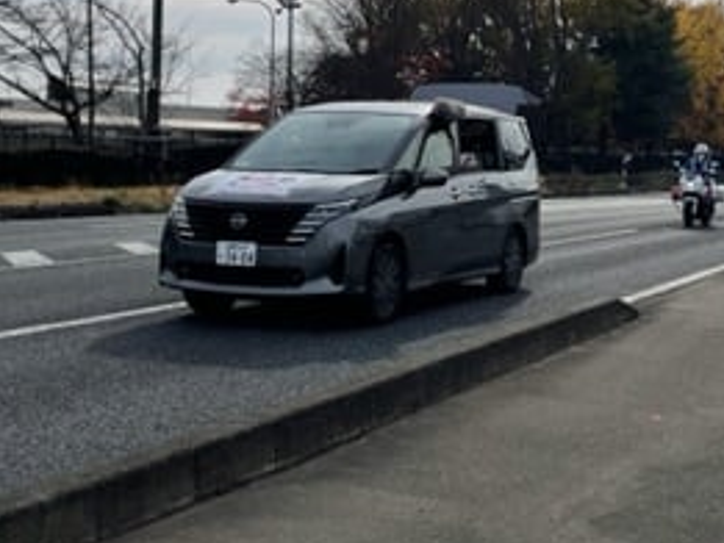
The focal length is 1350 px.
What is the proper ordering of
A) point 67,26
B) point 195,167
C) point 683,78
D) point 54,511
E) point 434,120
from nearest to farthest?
point 54,511 → point 434,120 → point 195,167 → point 67,26 → point 683,78

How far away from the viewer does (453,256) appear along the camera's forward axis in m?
12.3

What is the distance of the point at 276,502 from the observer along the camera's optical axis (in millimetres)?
6077

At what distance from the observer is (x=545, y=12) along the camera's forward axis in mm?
63961

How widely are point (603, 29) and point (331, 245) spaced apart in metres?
56.6

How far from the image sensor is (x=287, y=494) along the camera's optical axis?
6.21 meters

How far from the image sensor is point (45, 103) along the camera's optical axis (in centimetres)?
4749

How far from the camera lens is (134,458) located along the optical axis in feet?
19.2

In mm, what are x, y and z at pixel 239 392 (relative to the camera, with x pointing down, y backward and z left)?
(708, -8379, 714)

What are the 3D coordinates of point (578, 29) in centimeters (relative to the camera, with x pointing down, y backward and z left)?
(-1176, -6428, -1048)

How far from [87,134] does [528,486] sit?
1642 inches

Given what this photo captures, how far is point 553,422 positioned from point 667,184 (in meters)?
58.5

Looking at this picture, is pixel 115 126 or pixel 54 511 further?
pixel 115 126

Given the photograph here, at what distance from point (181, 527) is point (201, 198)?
5.17 m

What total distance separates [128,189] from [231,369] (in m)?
22.9

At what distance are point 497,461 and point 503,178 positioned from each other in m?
6.77

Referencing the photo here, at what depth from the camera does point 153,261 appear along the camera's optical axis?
627 inches

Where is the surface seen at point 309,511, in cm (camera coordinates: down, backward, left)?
(101, -595, 21)

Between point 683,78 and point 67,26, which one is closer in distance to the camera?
point 67,26

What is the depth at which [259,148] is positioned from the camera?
11.7 metres

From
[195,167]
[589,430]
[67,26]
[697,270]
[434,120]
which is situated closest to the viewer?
[589,430]

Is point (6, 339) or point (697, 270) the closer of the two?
point (6, 339)

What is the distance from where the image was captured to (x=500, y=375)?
29.9ft
